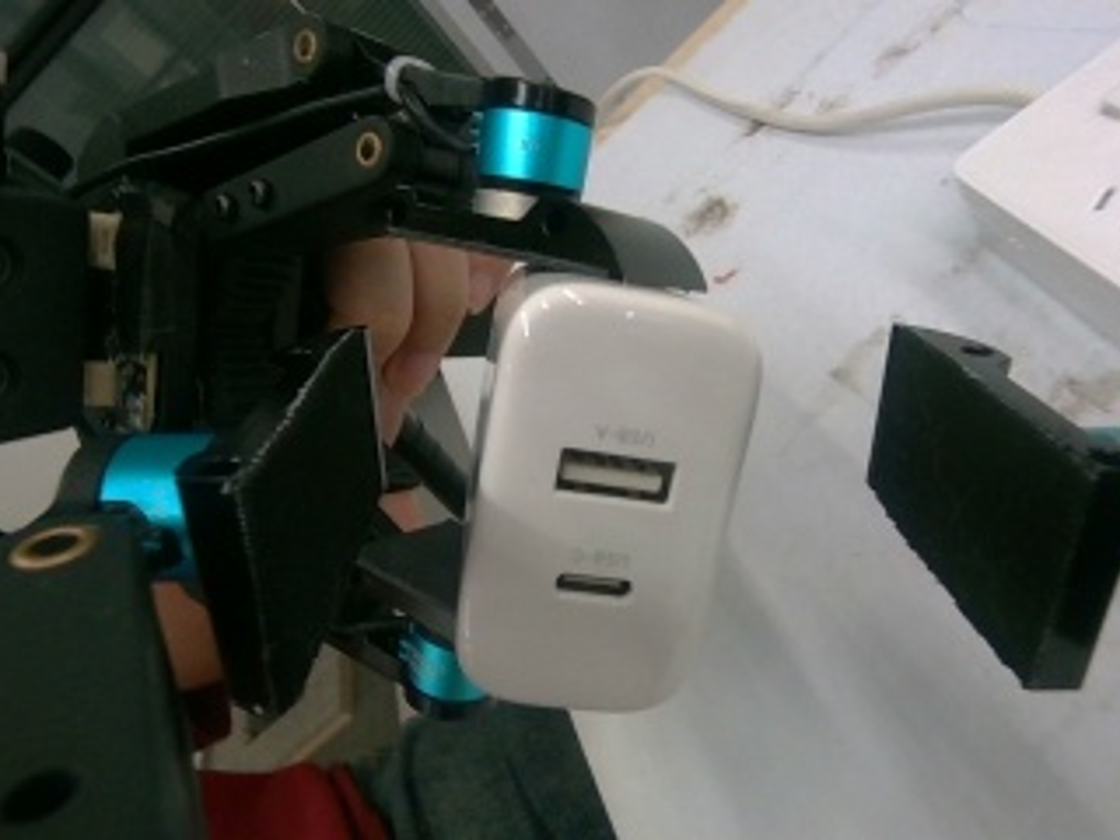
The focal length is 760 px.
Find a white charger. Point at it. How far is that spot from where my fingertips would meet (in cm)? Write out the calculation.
Where the fingertips would meet: at (626, 463), depth: about 11.2 cm
White charger: at (624, 369), depth: about 8.2 cm
Forward = object depth - fingertip depth = 8.2 - 11.2 = -3.0 cm
Right of the fingertips: about -0.3 cm
Down from the fingertips: about -1.2 cm
Total distance = sqrt(forward^2 + right^2 + down^2) = sqrt((-3.0)^2 + (-0.3)^2 + (-1.2)^2) = 3.2 cm
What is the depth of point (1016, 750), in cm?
16.2
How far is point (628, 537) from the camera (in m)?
0.086
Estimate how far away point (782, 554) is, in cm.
23.0
